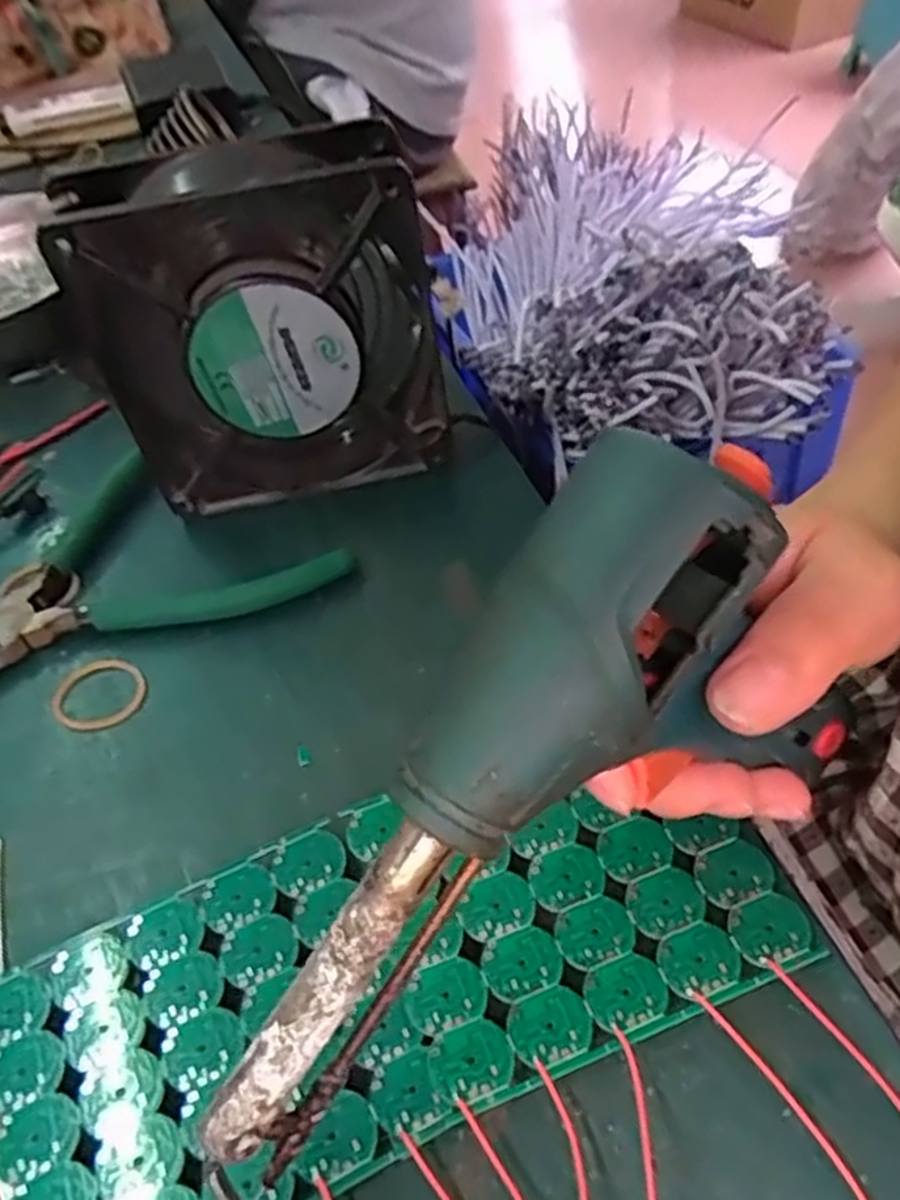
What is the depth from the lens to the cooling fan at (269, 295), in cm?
33.1
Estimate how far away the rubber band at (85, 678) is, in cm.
31.2
